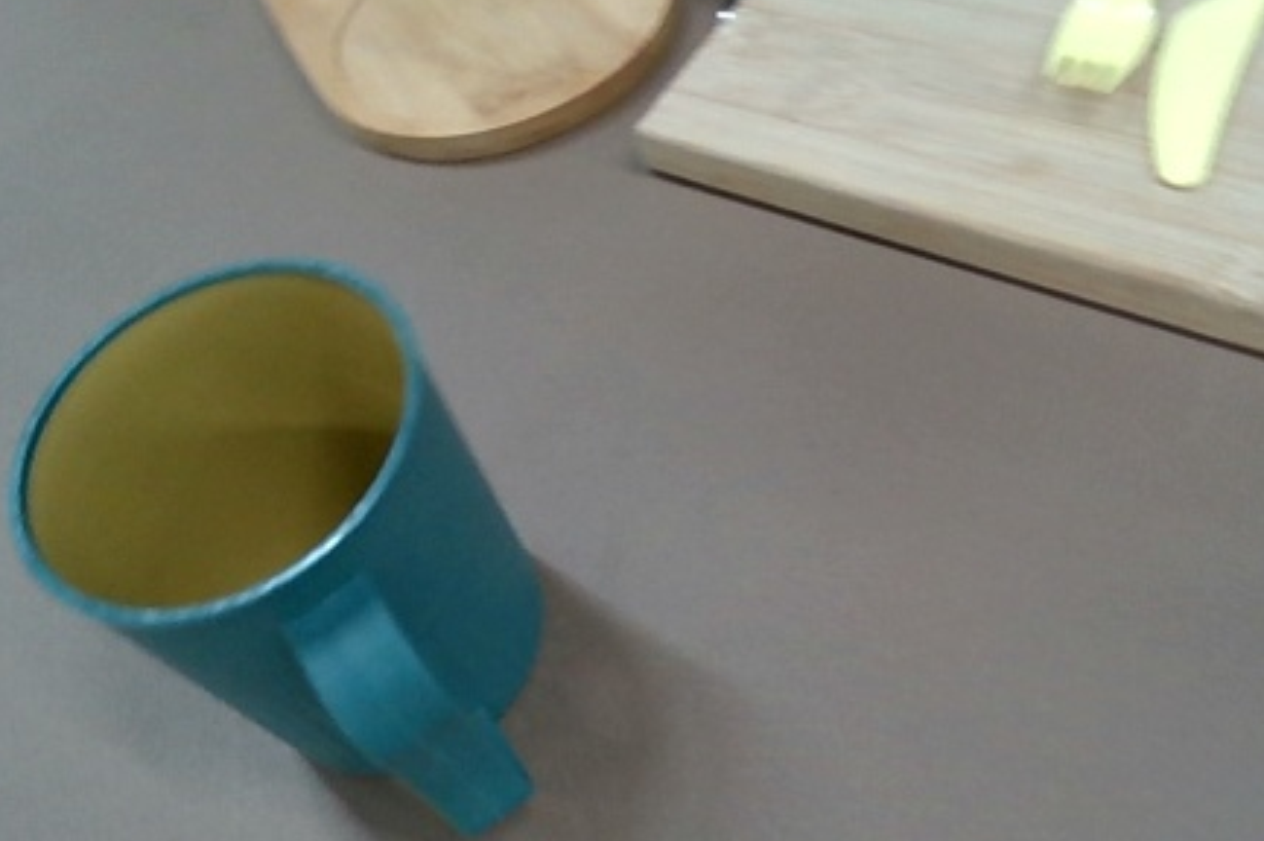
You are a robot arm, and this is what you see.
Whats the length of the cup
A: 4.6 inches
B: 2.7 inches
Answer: A
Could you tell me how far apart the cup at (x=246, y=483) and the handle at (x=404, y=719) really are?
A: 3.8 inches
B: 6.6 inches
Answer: A
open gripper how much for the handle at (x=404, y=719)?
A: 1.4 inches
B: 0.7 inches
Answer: B
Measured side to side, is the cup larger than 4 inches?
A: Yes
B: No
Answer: B
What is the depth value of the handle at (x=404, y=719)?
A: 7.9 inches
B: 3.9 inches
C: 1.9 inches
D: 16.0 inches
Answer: A
